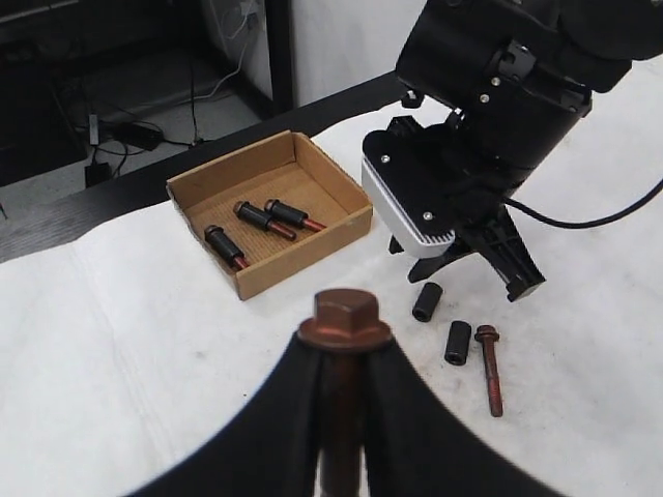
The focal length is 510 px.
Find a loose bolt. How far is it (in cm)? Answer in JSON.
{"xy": [491, 368], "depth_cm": 41.1}
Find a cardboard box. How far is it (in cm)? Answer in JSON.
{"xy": [312, 254], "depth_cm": 48.3}
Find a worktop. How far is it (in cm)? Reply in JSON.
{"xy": [123, 342], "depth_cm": 44.1}
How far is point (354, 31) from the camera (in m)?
1.239
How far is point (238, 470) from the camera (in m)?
0.065
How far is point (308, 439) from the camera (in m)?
0.082
